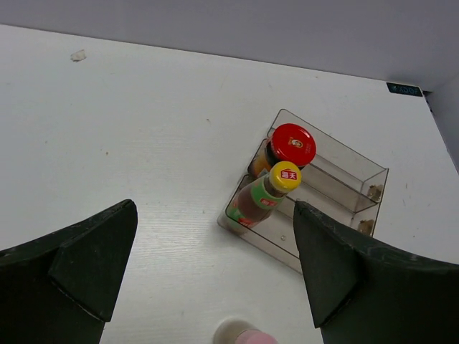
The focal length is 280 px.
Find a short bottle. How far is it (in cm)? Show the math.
Pixel: (252, 206)
Edge pixels: (252, 182), (277, 206)
Size in pixels = √((277 − 252)² + (206 − 182)²) = 35 px
Real size ≈ 4.1 cm
Depth = focal length × real size ÷ size in pixels = 280 × 4.1 ÷ 35 = 32.8 cm
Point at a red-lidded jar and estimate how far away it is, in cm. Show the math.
Pixel: (290, 143)
Edge pixels: (266, 143), (301, 168)
Size in pixels = √((301 − 266)² + (168 − 143)²) = 43 px
Real size ≈ 5.9 cm
Depth = focal length × real size ÷ size in pixels = 280 × 5.9 ÷ 43 = 38.4 cm
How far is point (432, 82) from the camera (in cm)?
74.7
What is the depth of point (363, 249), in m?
0.08
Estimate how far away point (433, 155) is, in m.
0.65
